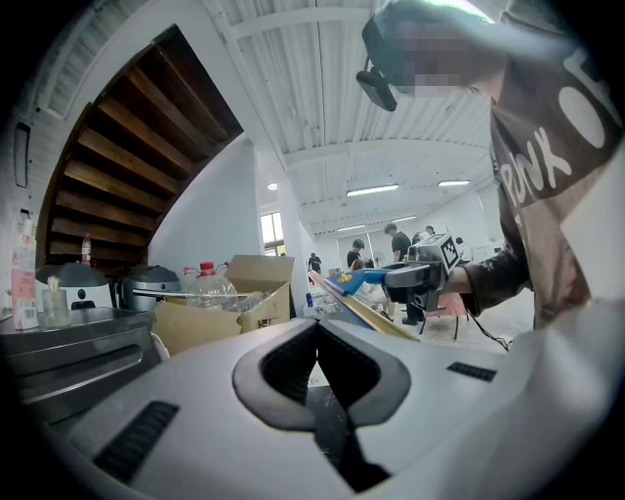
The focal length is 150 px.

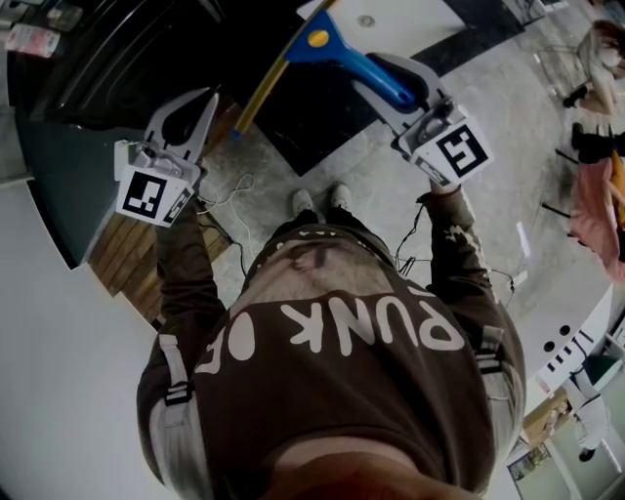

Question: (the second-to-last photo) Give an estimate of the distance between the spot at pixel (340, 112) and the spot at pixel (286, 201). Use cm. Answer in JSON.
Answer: {"result_cm": 144}

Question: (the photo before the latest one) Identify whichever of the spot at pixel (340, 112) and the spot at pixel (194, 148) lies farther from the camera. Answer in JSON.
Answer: {"result": "spot at pixel (340, 112)"}

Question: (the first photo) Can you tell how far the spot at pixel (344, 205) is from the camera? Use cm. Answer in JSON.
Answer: {"result_cm": 361}

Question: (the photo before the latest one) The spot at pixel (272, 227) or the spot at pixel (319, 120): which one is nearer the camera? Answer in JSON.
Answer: {"result": "spot at pixel (319, 120)"}

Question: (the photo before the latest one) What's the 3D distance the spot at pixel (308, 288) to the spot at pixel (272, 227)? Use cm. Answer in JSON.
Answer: {"result_cm": 325}

